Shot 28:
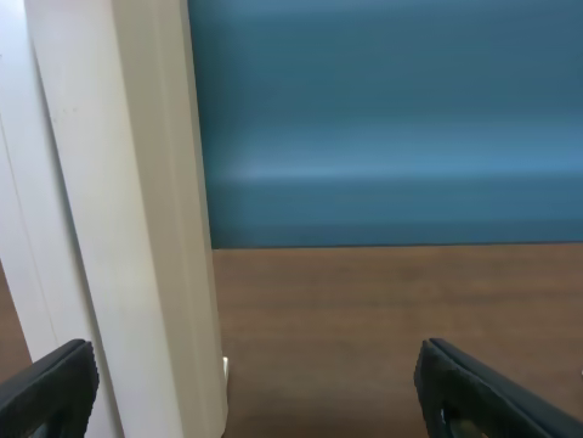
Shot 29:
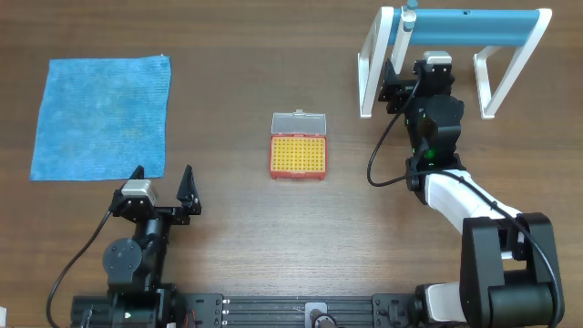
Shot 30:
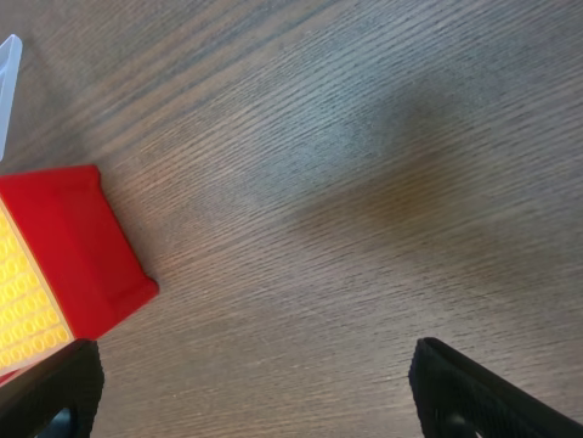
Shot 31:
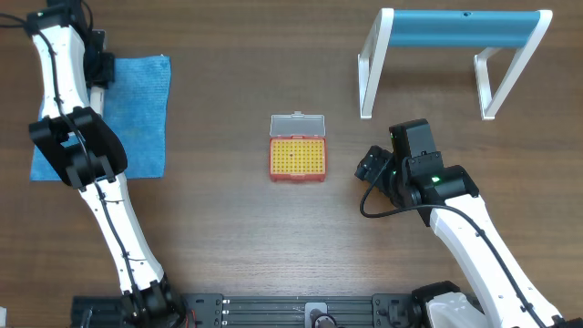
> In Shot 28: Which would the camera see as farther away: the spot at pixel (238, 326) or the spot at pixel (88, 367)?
the spot at pixel (238, 326)
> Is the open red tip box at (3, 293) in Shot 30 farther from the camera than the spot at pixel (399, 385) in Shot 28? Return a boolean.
false
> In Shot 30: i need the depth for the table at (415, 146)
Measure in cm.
around 16.5 centimetres
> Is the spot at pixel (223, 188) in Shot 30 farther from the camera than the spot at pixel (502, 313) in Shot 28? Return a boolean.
false
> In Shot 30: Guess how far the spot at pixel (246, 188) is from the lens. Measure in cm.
around 18.9 centimetres
